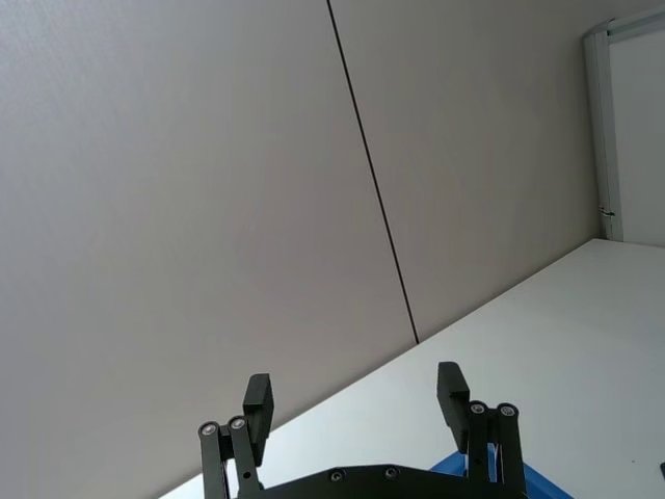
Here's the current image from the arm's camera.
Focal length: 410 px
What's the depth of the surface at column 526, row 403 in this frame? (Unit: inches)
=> Approximately 17.4 inches.
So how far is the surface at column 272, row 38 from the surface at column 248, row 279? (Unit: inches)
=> Somewhere around 10.8 inches.
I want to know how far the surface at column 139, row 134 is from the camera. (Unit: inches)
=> 16.2 inches, roughly.
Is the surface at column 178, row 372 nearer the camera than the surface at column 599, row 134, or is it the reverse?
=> Looks like the surface at column 178, row 372.
